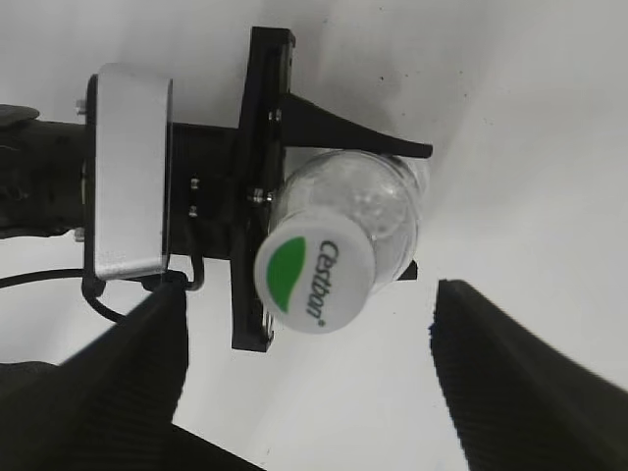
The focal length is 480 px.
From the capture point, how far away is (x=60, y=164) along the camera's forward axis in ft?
0.746

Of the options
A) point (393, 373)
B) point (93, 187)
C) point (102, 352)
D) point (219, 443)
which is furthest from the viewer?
point (219, 443)

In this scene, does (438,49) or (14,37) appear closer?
(438,49)

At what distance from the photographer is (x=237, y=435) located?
13.92 inches

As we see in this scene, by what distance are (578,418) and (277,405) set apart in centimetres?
30.2

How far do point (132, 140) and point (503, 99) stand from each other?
20.0cm

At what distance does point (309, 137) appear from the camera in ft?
0.712

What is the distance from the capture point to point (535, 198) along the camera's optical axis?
0.272 meters

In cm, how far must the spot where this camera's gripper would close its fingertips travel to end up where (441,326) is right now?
3.1

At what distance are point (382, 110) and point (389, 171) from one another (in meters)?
0.100

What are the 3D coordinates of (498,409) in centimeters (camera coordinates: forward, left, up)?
(8.5, -3.2, -3.4)

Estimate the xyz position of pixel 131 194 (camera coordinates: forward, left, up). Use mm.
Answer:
(158, 60, 7)

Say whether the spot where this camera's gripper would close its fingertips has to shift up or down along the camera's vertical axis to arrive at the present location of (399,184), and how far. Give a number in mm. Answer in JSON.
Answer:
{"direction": "up", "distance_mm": 38}

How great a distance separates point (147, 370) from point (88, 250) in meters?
0.081

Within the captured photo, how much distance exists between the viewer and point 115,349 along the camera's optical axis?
0.087 meters

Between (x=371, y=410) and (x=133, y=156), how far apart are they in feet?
0.804

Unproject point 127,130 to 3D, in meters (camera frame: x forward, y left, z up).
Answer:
(0.154, 0.060, 0.028)

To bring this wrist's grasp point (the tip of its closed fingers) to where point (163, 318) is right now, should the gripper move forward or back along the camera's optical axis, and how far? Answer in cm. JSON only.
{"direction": "back", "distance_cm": 1.9}

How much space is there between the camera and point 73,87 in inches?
12.73

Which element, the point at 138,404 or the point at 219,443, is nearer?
the point at 138,404

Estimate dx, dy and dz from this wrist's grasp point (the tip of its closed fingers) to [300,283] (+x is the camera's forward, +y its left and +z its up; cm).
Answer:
(0.2, 0.3, 0.9)

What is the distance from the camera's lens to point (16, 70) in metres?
0.329

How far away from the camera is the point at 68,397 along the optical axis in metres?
0.072

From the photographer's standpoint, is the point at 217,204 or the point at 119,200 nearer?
the point at 119,200

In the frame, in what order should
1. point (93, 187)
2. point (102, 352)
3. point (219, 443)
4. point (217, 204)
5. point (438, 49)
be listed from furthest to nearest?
point (219, 443), point (438, 49), point (217, 204), point (93, 187), point (102, 352)

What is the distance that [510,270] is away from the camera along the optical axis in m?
0.284

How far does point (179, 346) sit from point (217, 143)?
0.119 meters
